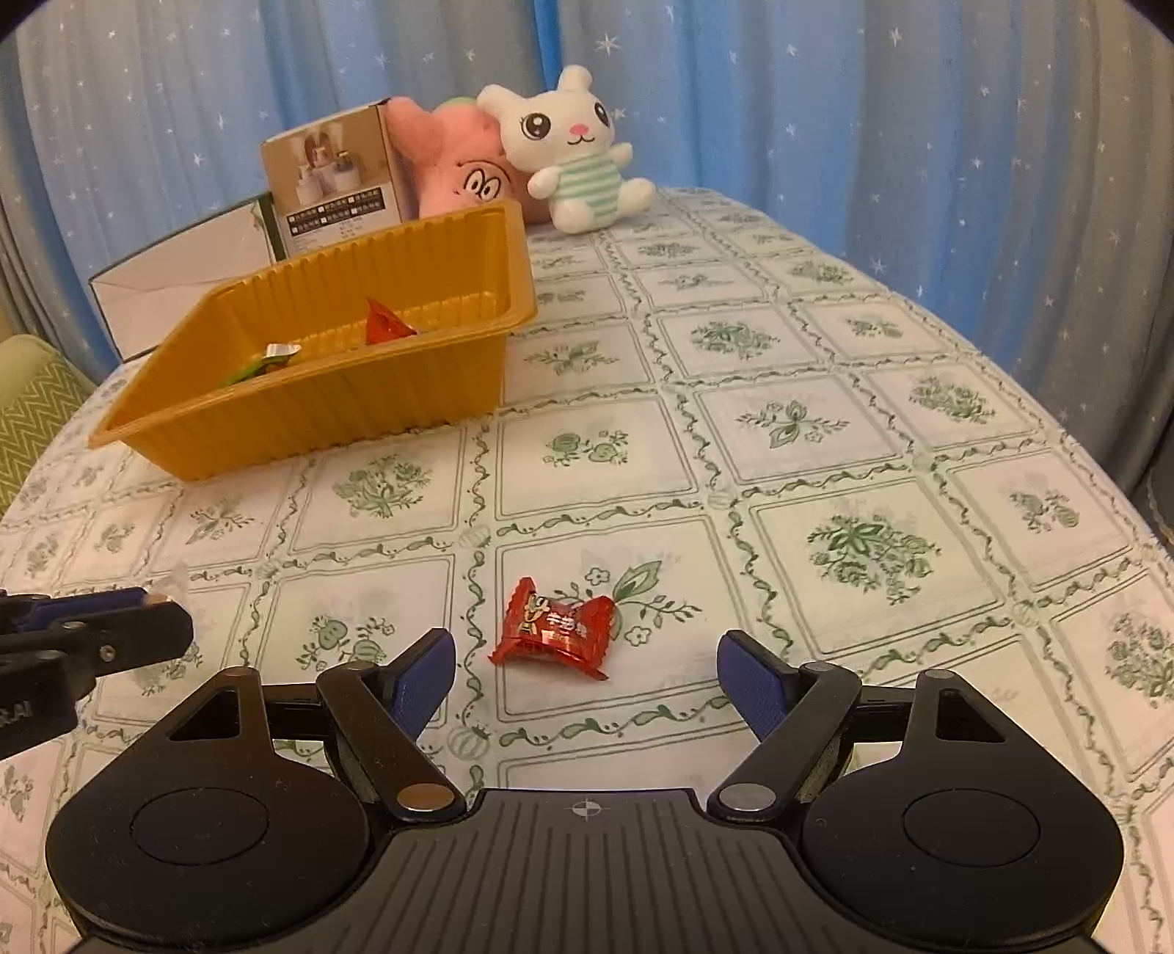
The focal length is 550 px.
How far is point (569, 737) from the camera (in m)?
0.154
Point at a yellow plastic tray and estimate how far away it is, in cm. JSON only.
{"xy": [454, 276], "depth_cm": 38.2}
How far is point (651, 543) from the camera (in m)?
0.206
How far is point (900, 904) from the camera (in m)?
0.036
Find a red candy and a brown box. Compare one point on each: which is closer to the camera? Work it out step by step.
Red candy: pixel (569, 634), depth ~ 16.3 cm
Brown box: pixel (336, 177), depth ~ 44.1 cm
Comparison: 16.3 < 44.1
Closer: red candy
